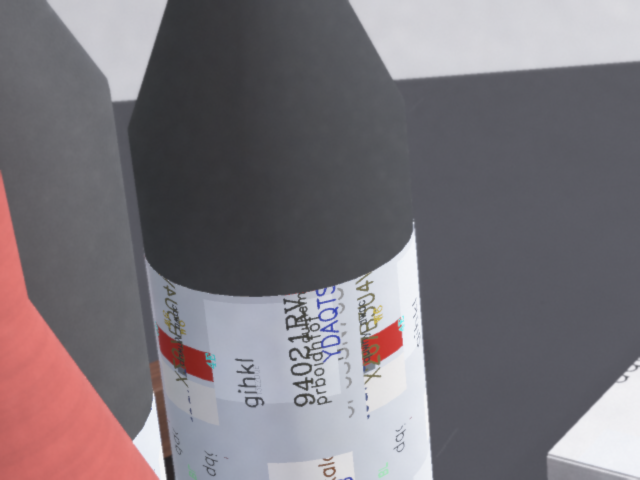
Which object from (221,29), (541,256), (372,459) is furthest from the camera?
(541,256)

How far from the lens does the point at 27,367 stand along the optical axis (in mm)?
325

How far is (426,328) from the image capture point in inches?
31.78

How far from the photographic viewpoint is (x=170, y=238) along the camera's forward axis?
20.58 inches

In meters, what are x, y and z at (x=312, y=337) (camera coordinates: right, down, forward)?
(-0.002, 0.026, 0.524)

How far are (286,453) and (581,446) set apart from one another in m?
0.188

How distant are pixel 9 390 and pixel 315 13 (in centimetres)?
20.8

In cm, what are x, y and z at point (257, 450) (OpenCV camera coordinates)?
(-1.7, 5.8, 54.0)

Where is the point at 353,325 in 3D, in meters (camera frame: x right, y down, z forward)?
(0.009, 0.023, 0.527)

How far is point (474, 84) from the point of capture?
3.429 feet

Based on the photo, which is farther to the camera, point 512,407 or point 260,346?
point 512,407

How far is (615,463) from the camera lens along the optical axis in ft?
2.245

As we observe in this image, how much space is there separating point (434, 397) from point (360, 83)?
0.266m

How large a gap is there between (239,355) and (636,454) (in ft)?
0.699

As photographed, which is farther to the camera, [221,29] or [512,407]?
[512,407]

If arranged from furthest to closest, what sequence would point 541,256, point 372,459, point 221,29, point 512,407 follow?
point 541,256 > point 512,407 > point 372,459 > point 221,29

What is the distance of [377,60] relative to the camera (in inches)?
20.66

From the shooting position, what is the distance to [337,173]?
50.8cm

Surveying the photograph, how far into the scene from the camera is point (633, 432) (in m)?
0.701

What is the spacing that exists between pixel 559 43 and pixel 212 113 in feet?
2.005

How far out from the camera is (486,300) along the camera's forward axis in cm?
82.5

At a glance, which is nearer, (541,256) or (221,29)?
(221,29)
